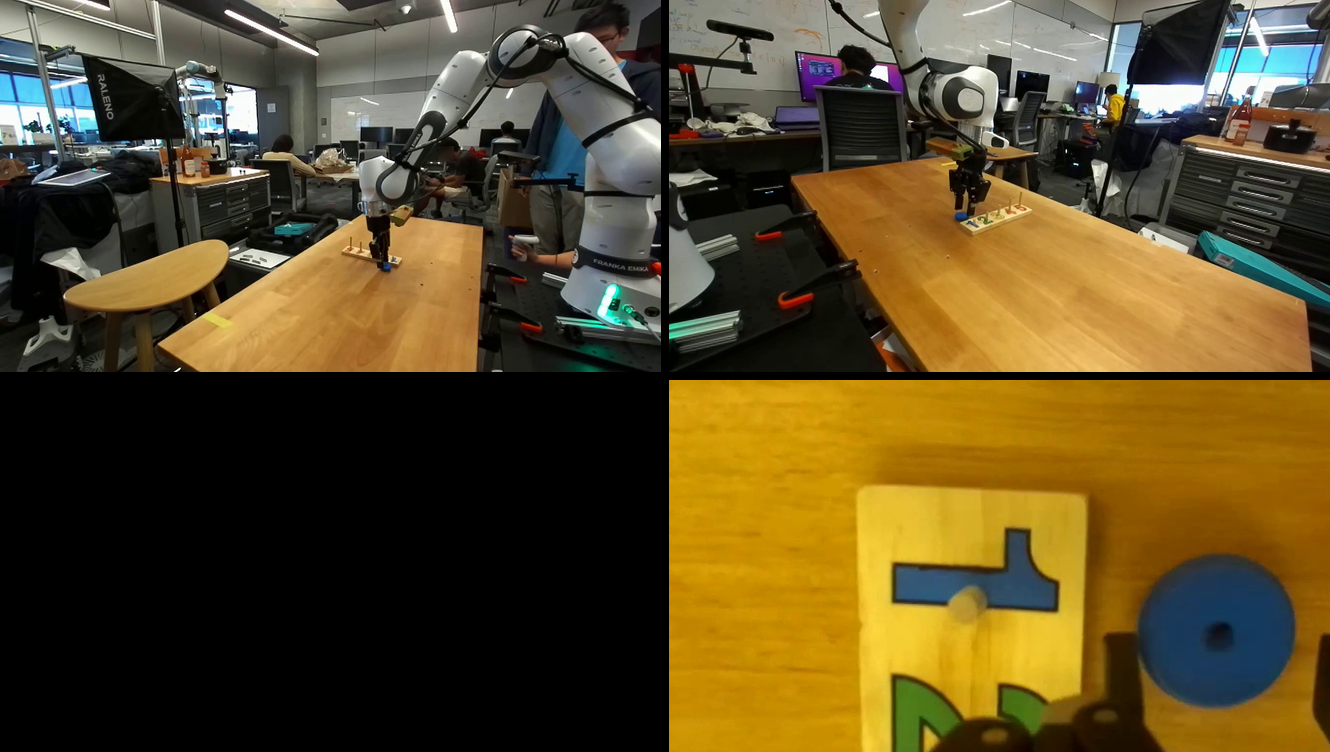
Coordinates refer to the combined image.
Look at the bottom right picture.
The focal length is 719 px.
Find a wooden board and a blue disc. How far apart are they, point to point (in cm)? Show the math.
Wooden board: at (930, 645), depth ~ 17.7 cm
Blue disc: at (1215, 606), depth ~ 16.7 cm
Offset in the image plane ~ 6.9 cm
Depth offset = 17.7 - 16.7 = 1.0 cm
Distance = sqrt(offset in the image plane**2 + depth offset**2) = sqrt(6.9**2 + 1.0**2) = 7.0 cm
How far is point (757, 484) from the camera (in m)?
0.18
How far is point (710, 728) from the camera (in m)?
0.19
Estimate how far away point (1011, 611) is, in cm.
17.4
